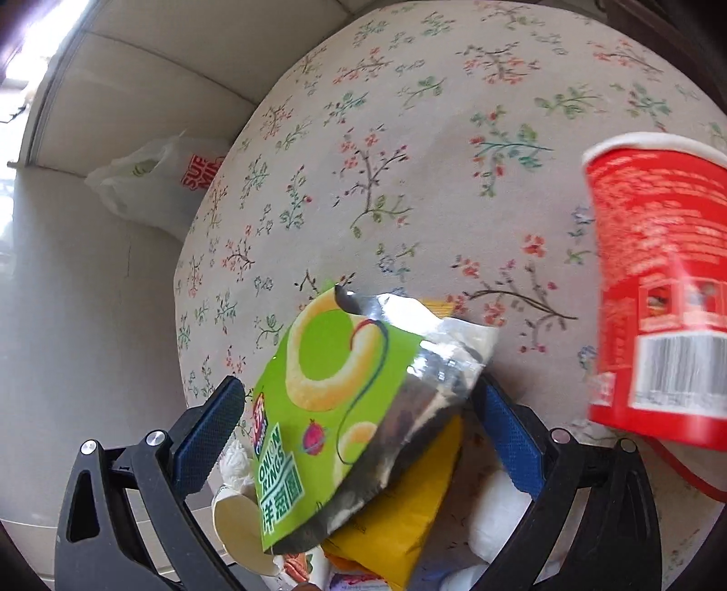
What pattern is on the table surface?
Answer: Small flowers and leafy sprigs
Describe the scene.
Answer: A black gripper with blue pads is closed around a green and silver snack packet and a yellow piece of packaging. Below them is a pale, flower-patterned surface with crumpled white items and other litter near the bottom. A red and white container is on the right, and a whitish plastic bag with red lettering is at the upper left.
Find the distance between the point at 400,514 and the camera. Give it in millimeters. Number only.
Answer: 78
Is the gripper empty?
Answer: No, it's holding something.
